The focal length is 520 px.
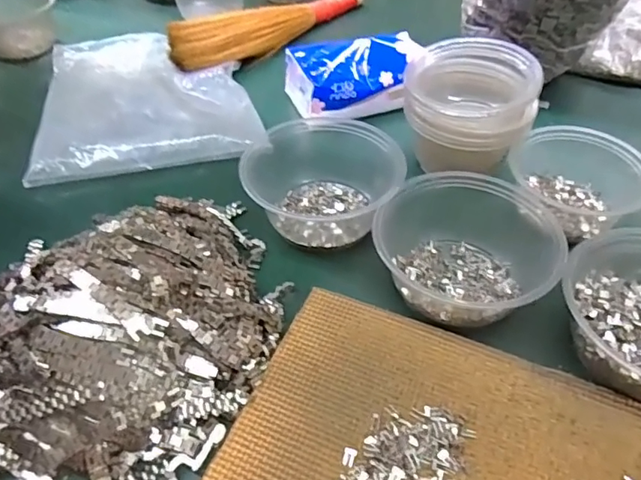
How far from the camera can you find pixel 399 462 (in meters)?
0.314

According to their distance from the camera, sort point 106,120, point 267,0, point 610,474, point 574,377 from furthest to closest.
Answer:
point 267,0 → point 106,120 → point 574,377 → point 610,474

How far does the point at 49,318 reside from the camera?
1.082 feet

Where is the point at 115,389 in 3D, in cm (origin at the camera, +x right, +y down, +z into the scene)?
(-12.7, 9.3, 32.4)

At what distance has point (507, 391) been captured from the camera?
1.156 feet

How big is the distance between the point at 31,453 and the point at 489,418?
28.7cm

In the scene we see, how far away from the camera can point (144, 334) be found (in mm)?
332

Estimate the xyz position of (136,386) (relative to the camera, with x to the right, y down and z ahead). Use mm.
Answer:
(-116, 92, 329)

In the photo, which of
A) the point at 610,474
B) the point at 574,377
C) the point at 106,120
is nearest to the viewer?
the point at 610,474

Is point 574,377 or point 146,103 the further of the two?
point 146,103

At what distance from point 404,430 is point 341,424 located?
0.040 m

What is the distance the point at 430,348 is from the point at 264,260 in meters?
0.159

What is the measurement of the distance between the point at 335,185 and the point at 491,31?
26.4 cm

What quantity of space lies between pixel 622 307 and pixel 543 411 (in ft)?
0.307

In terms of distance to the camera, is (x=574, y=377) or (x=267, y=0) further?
(x=267, y=0)

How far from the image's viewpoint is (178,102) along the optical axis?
577 mm

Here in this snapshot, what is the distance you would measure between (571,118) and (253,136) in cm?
37.8

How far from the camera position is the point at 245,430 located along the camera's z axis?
1.099 feet

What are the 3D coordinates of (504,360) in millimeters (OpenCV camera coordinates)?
(131, 86, 370)

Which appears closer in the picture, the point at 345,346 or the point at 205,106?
the point at 345,346

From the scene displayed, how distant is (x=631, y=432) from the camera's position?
13.09 inches

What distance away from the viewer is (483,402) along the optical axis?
0.347 m

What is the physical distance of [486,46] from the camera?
473 millimetres
